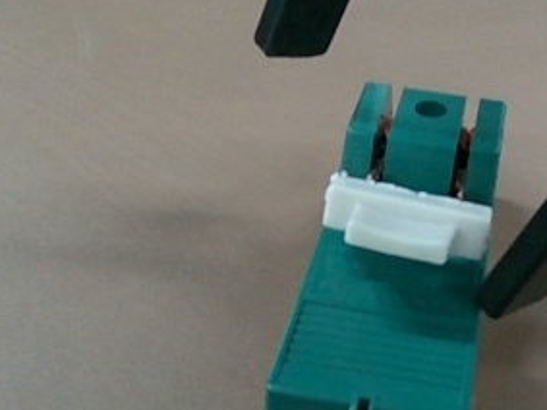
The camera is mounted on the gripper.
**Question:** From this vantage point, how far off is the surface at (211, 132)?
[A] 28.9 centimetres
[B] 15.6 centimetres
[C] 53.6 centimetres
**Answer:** A

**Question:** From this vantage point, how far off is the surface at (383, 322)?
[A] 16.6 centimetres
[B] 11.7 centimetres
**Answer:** A

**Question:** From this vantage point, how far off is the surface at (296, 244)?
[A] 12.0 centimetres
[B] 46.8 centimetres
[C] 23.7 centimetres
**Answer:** C

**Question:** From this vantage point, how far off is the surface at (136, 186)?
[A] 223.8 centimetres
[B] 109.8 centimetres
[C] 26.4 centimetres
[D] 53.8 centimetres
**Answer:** C

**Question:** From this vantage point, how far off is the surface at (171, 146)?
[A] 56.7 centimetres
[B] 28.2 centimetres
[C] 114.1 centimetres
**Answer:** B

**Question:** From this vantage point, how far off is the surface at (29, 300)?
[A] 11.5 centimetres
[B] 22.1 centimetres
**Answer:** B

